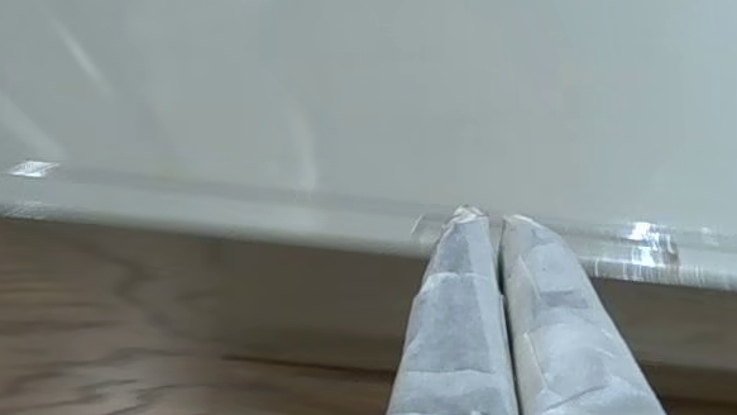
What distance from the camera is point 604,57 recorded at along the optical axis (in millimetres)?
405

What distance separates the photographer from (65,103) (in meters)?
0.398

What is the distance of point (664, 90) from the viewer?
0.400 meters

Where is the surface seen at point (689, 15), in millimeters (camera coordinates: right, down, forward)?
(161, -95, 412)

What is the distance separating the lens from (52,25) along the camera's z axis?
1.343 feet

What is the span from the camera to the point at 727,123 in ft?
1.295

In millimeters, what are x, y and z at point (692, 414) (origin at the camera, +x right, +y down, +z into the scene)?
(386, 246, 941)

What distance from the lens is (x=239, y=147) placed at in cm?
39.1

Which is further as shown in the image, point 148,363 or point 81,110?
point 148,363

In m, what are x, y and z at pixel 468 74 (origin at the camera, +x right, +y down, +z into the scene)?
(0.049, -0.063, 0.402)

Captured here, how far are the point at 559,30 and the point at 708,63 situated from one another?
2.97 inches

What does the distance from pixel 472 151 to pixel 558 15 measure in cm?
8.4

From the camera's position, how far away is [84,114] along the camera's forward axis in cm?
39.6

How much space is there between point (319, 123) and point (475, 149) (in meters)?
0.075

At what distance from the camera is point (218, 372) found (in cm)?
97.1

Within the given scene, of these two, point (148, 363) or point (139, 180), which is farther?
point (148, 363)

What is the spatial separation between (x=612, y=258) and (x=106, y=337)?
755mm

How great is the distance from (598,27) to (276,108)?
0.163 meters

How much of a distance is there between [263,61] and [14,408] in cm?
72.7

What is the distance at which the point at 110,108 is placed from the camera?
1.302 feet
